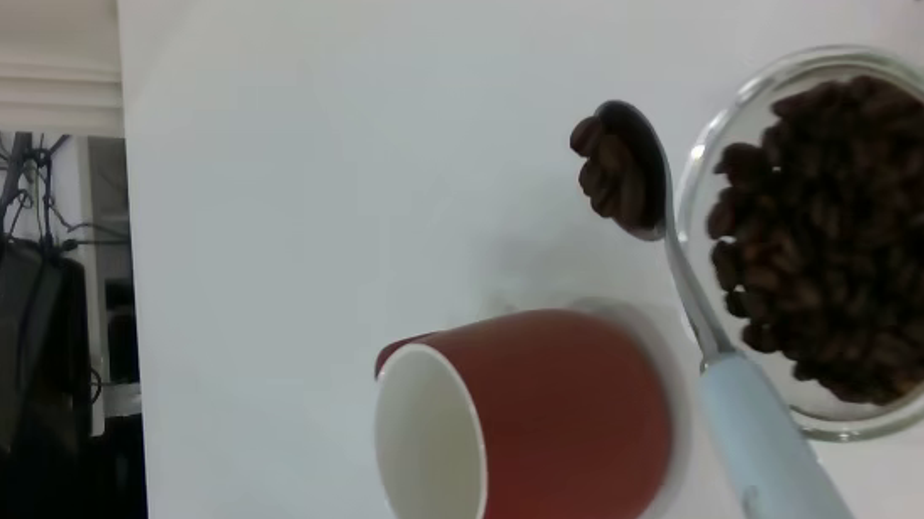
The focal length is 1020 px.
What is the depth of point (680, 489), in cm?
38.4
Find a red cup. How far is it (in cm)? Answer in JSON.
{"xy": [521, 425], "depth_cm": 34.3}
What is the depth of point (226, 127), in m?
0.709
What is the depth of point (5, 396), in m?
1.461
